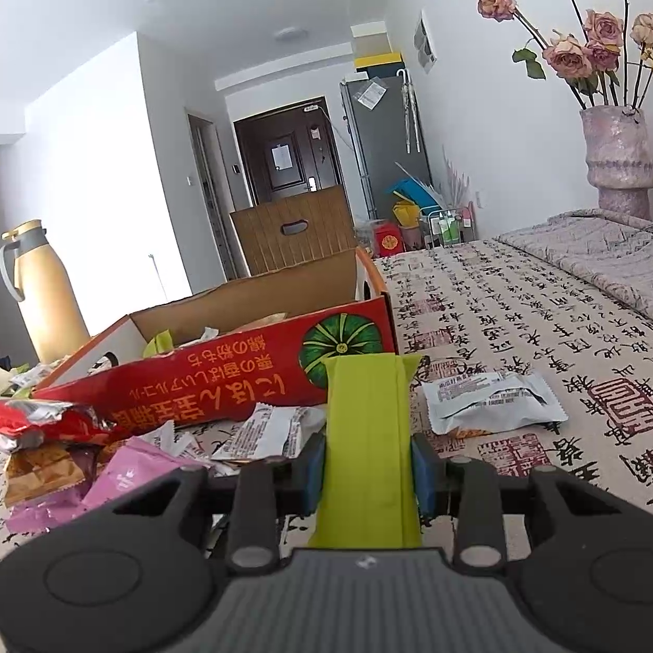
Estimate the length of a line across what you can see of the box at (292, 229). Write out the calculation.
Actual size ≈ 37.7 cm
Edges: (240, 244), (351, 214)
Size in the image = √((351 - 240)² + (244 - 214)²) = 115 px
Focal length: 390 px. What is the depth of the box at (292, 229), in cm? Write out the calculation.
Distance from the camera = focal length · actual size / size in the image = 390 · 37.7 / 115 = 127.9 cm
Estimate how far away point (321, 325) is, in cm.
25.2
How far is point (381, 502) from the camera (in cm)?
11.3
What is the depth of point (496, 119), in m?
1.27
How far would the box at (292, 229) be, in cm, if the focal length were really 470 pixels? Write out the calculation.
Distance from the camera = focal length · actual size / size in the image = 470 · 37.7 / 115 = 154.1 cm
